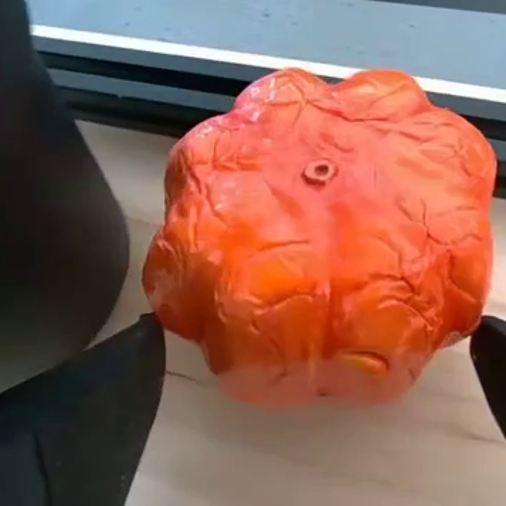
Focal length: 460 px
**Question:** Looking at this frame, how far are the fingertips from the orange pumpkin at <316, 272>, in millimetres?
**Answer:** 35 mm

